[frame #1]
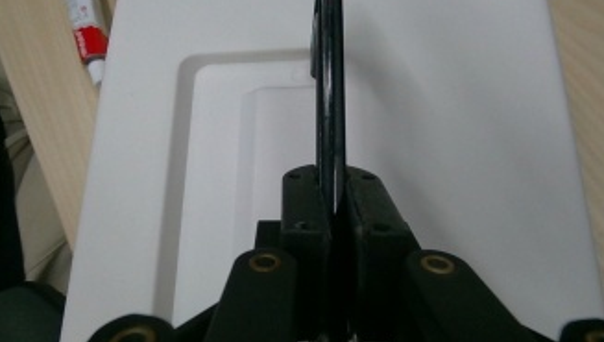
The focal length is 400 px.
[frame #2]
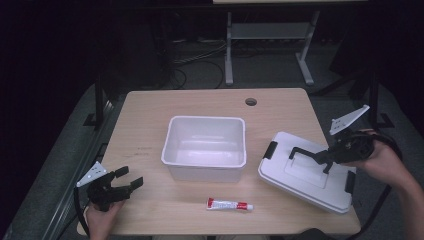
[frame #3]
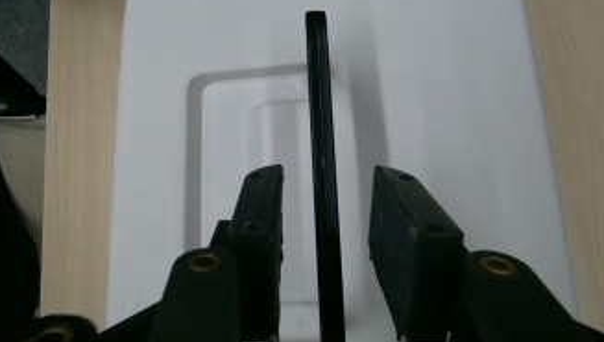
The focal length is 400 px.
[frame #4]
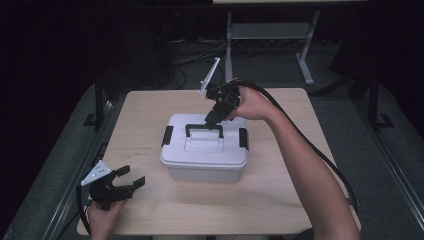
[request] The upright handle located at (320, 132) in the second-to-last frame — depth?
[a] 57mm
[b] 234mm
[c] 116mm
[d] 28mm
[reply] c
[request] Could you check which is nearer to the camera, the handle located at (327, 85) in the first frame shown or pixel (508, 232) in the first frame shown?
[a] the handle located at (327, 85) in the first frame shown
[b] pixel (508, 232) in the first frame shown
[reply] a
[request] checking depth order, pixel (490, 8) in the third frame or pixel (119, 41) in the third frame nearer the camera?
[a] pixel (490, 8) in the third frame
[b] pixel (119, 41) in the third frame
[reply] a
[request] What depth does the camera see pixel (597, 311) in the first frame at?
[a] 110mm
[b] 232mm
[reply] a
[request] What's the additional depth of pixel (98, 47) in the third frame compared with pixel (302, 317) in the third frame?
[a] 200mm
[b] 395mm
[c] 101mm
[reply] a
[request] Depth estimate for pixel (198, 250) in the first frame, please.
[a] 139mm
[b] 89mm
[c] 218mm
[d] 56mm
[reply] a
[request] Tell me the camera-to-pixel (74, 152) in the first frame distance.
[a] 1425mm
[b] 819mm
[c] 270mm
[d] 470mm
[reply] c
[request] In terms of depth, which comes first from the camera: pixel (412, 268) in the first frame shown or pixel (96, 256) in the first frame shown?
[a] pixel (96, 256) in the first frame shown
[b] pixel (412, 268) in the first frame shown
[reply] b
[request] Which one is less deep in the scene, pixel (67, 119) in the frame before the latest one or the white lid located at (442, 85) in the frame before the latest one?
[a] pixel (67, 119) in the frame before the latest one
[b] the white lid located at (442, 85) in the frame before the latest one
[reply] b
